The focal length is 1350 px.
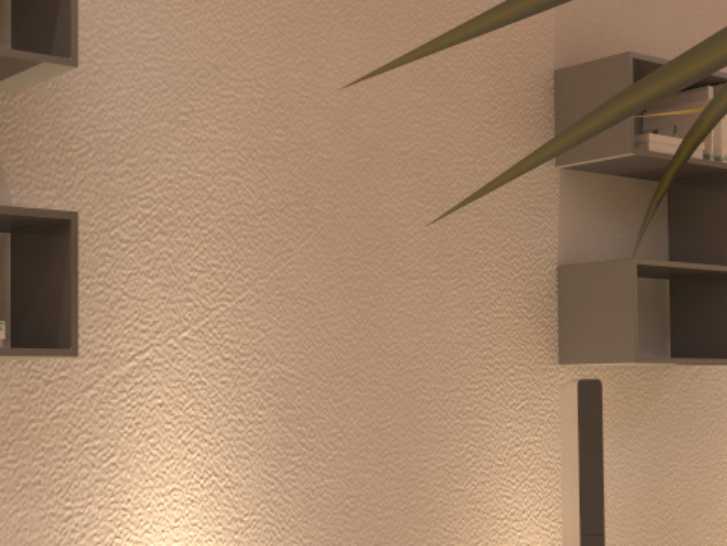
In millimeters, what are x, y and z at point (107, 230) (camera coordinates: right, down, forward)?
(-527, -88, 2754)

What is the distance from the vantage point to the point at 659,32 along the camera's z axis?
3981mm

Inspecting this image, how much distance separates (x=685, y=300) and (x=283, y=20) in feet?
4.92

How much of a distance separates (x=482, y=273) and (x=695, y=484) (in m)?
1.03

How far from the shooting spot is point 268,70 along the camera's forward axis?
305 cm

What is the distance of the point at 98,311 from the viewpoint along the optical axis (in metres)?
2.72

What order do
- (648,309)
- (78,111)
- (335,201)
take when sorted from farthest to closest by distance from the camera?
1. (648,309)
2. (335,201)
3. (78,111)

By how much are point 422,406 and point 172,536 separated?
76 centimetres

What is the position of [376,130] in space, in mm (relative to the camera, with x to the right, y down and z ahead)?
(30, -341, 3250)

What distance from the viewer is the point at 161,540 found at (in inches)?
109

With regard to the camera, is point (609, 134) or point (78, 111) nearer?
point (78, 111)

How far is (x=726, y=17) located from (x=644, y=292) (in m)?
0.95

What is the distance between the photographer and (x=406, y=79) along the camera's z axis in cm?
333

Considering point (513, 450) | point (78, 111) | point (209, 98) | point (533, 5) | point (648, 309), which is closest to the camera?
point (533, 5)

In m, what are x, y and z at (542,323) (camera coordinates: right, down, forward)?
(0.47, 0.13, 3.58)

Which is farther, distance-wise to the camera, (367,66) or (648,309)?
(648,309)

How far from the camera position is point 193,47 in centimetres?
293

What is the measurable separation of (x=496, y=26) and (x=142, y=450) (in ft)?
7.05

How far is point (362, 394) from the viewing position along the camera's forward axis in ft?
10.4

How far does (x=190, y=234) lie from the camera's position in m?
2.89

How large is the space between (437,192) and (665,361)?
0.74 m

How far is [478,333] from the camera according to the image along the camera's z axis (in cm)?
342

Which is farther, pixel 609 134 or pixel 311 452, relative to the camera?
pixel 609 134
